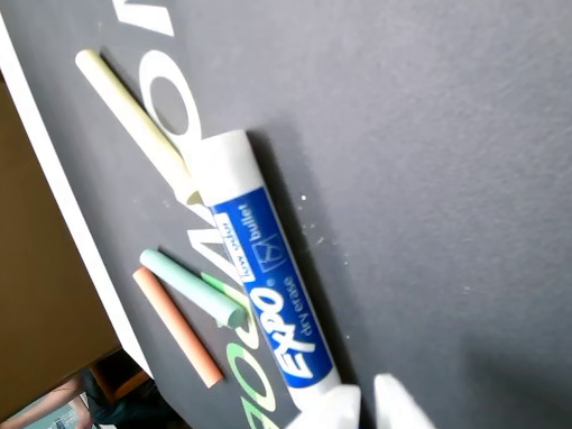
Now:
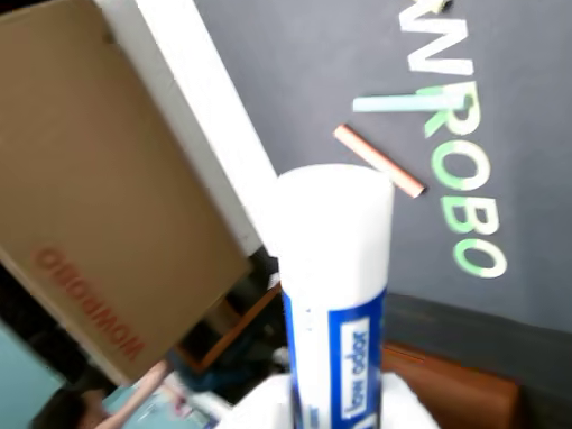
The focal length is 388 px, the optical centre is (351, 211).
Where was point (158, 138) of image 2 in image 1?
[28, 188]
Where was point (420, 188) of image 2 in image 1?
[217, 374]
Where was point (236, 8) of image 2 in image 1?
[48, 97]
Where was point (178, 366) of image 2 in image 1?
[91, 390]
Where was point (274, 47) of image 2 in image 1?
[81, 153]
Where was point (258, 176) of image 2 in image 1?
[97, 271]
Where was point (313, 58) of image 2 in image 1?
[112, 184]
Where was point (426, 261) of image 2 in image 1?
out of view
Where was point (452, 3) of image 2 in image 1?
hidden
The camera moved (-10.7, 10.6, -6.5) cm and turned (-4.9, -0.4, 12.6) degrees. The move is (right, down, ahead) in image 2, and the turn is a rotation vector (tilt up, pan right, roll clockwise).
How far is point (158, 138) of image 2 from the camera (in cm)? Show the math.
Same point in image 1: (28, 188)
Lens distortion: small
With the camera's turn undone = (28, 188) rotated by (4.9, 0.4, -12.6) degrees = (31, 226)
Shift in x = 31 − 158 = -127 px
Pixels from centre = 31 − 351 = -320 px
Depth = (focal length × move right − pixels from centre × move ahead) / shift = (388 × (-10.7) − (-320) × (-6.5)) / (-127) = (-4151.6 − 2080) / (-127) = -6231.6 / (-127) = 49.1 cm
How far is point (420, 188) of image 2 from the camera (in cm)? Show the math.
Same point in image 1: (217, 374)
Lens distortion: small
With the camera's turn undone = (217, 374) rotated by (4.9, 0.4, -12.6) degrees = (258, 360)
Shift in y = 360 − 188 = 172 px
Pixels from centre = 360 − 211 = 149 px
Depth = (focal length × move down − pixels from centre × move ahead) / shift = (388 × 10.6 − 149 × (-6.5)) / 172 = (4112.8 − (-968.5)) / 172 = 5081.3 / 172 = 29.5 cm
